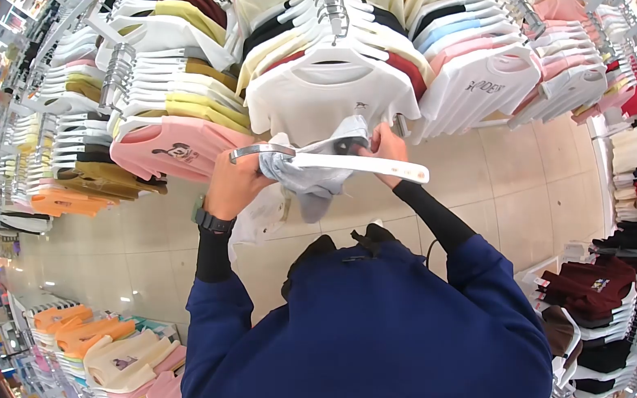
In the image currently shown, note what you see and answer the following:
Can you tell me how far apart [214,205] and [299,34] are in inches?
16.43

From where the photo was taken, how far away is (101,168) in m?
0.660

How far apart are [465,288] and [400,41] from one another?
0.547m

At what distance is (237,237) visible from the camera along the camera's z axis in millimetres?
428

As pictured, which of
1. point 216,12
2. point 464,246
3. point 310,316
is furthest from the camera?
point 216,12

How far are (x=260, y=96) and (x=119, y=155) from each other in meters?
0.526

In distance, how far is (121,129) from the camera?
1.677 feet

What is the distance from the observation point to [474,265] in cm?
35.9

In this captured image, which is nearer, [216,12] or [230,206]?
[230,206]

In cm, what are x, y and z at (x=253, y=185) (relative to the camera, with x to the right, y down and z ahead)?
(-8.6, -1.7, 32.0)

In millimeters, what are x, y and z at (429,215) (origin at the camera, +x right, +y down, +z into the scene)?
(206, 32, 433)

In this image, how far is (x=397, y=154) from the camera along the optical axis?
0.424 metres

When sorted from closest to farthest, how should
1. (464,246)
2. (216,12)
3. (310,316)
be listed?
(310,316), (464,246), (216,12)

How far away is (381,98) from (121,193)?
131.0 cm

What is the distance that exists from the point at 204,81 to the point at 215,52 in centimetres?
9.8

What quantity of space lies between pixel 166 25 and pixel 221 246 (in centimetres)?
57.7

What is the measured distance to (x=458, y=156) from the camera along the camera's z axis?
1.631 meters

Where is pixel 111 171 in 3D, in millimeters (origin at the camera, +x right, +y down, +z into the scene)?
(-819, -99, 728)

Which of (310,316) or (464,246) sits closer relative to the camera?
(310,316)

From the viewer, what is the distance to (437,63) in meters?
0.525

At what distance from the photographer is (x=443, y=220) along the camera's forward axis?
424 mm

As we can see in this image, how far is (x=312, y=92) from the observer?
1.870 ft
